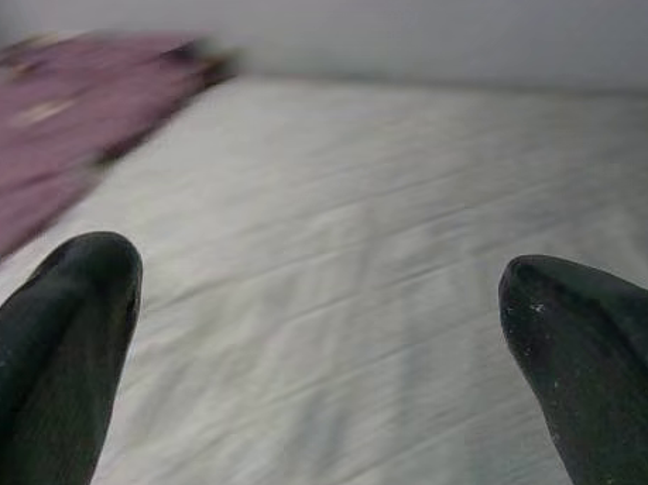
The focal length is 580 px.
Point (x=388, y=257) closer than point (x=153, y=157)?

Yes.

Could you estimate how far point (x=38, y=371) is from the camera?

6.3 centimeters.

Checking: how far is point (x=398, y=246) from my camera right now?

75.9 centimeters.

From where this photo was taken, how far away is point (x=100, y=308)?

8.1 centimeters.

Distance of point (x=349, y=189) from the lens?

89.0 centimeters.

Tell me how far into the scene point (x=263, y=296) sits, measured from the camera.

66.8 centimeters.

Now find how far point (x=398, y=246) is from point (x=38, y=371).

70.8 centimeters.

